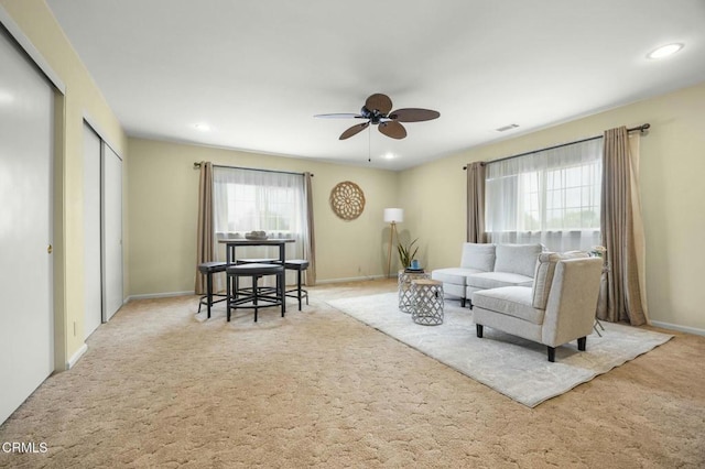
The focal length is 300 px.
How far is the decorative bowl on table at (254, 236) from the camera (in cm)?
378.8
